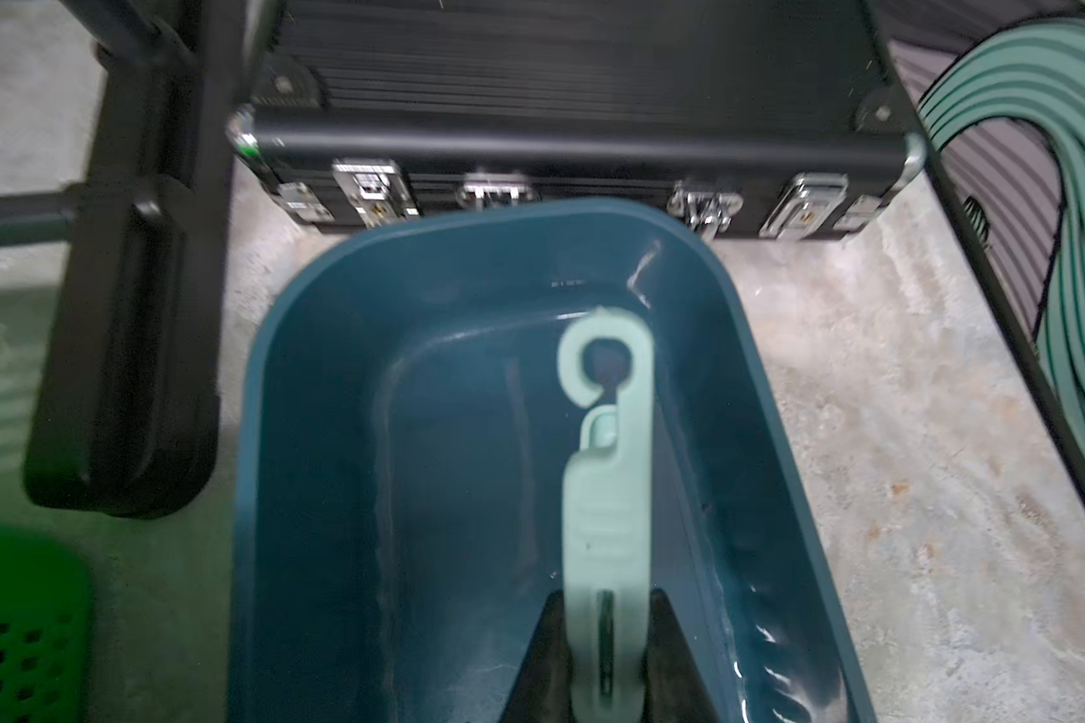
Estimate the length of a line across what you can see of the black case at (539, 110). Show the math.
Actual span ≈ 29.2 cm
Edges: (241, 110), (911, 110)
Apparent span = 911 - 241 = 670 px
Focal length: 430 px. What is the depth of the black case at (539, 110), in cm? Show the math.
Depth = focal length × actual span / apparent span = 430 × 29.2 / 670 = 18.7 cm
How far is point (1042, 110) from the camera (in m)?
0.275
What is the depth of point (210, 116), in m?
0.213
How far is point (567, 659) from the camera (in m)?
0.077
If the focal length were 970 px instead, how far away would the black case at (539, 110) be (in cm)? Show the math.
Depth = focal length × actual span / apparent span = 970 × 29.2 / 670 = 42.3 cm
